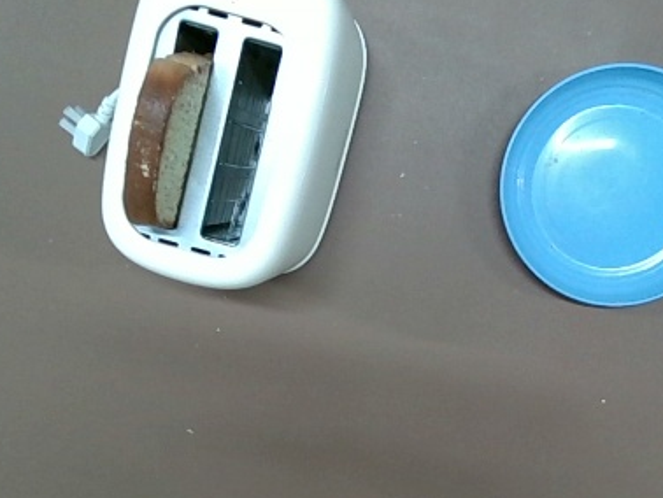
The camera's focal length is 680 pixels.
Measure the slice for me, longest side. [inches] 4.0
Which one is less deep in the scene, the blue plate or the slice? slice
